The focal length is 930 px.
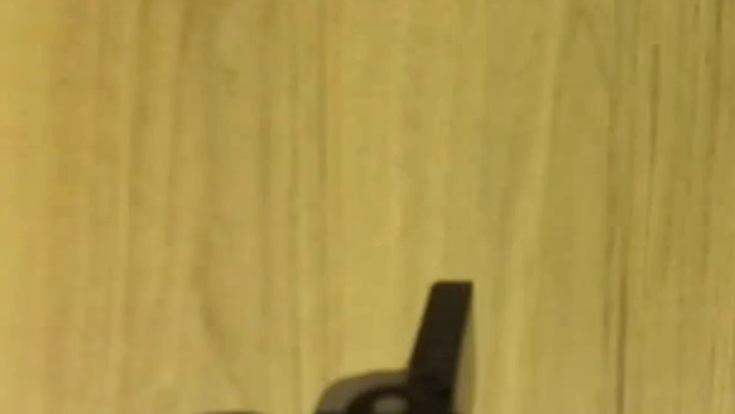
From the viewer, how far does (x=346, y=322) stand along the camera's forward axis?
0.324m

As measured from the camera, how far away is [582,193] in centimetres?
31.2

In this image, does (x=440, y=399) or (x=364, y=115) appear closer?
(x=440, y=399)

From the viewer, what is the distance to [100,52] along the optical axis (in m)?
0.334

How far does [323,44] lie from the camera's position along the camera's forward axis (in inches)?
12.70

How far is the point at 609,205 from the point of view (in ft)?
1.019

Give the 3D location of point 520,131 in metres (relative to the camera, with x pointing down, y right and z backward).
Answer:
(-0.026, 0.053, -0.314)

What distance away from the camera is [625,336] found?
0.311 meters

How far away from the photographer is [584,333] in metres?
0.313

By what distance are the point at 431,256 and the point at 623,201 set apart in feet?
0.226

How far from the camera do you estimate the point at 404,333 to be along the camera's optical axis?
0.321 metres

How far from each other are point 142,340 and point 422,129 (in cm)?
11.9

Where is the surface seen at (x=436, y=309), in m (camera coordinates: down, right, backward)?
(0.016, 0.011, -0.144)

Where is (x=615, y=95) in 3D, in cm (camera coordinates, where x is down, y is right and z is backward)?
(-3.9, 8.5, -30.9)

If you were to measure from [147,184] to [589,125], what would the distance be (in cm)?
15.2

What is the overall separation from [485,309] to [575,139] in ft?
0.218

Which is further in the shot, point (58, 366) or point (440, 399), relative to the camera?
point (58, 366)

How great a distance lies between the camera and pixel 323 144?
324mm

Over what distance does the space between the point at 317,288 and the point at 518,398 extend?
0.258ft

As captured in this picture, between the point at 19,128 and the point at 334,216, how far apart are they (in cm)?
10.9
